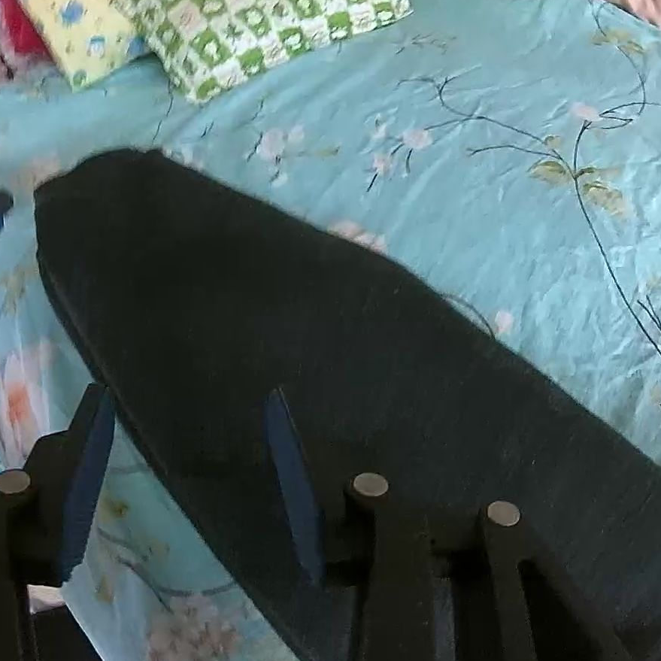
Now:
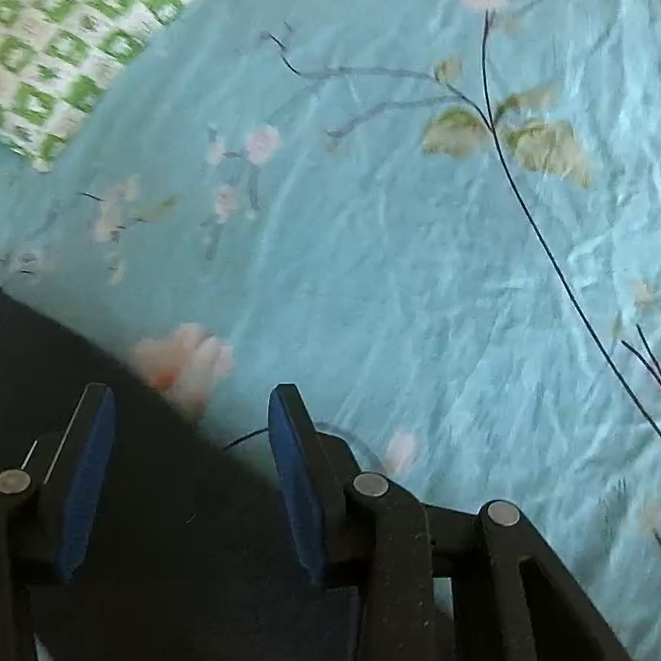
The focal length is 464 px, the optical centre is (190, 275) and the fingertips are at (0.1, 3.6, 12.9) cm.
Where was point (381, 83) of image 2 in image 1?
[508, 133]
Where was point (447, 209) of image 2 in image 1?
[541, 206]
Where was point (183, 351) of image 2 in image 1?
[344, 235]
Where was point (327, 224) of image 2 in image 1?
[462, 192]
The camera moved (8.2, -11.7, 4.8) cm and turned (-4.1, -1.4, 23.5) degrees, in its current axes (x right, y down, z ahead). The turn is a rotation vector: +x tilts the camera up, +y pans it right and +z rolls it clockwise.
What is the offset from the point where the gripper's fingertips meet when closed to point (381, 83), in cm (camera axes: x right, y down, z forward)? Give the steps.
Same point in image 1: (508, 133)
Lens distortion: too large to triangulate
Depth by eye ≈ 22.0 cm
Right of the camera ≈ 10.4 cm
Down from the camera ≈ -10.4 cm
From the fingertips = (right, down, depth) - fingertips = (10.4, -10.4, 22.0) - (0.1, 3.6, 12.9) = (10.3, -14.0, 9.1) cm
If I closed now, would that point be between the fingertips? no
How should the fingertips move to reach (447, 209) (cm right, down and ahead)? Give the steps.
Same point in image 1: (541, 206)
Lens distortion: too large to triangulate
Depth by eye ≈ 16.8 cm
Right of the camera ≈ 10.6 cm
Down from the camera ≈ -2.7 cm
From the fingertips = (right, down, depth) - fingertips = (10.6, -2.7, 16.8) - (0.1, 3.6, 12.9) = (10.5, -6.3, 3.9) cm
If I closed now, would that point be between the fingertips? no
